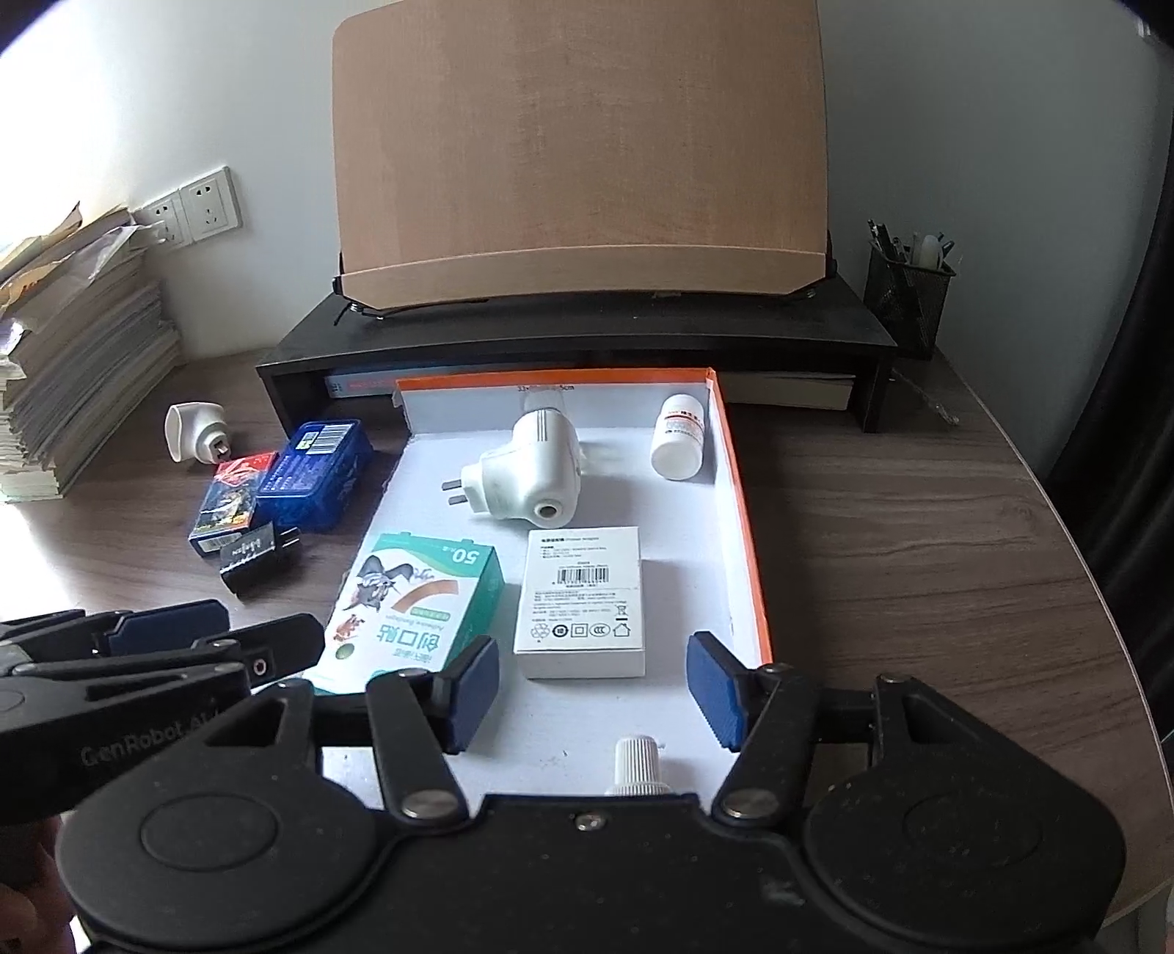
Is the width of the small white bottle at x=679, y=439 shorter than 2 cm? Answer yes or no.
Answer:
No
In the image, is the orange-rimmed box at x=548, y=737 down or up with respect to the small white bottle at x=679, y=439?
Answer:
Down
